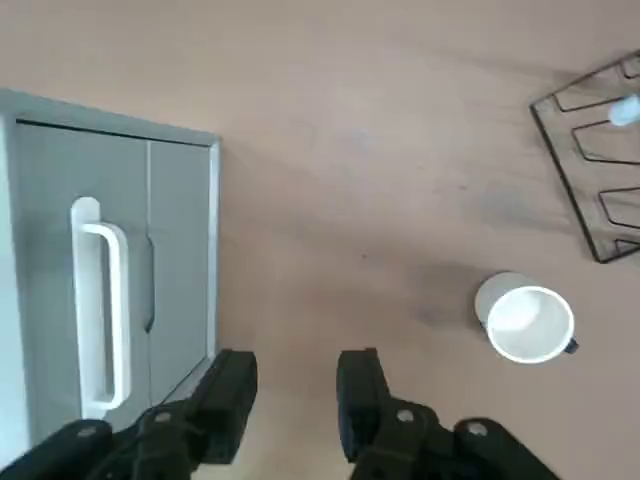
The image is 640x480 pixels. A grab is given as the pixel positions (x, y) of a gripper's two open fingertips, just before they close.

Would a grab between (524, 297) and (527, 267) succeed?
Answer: Yes

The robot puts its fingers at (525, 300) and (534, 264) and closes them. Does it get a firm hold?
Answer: Yes

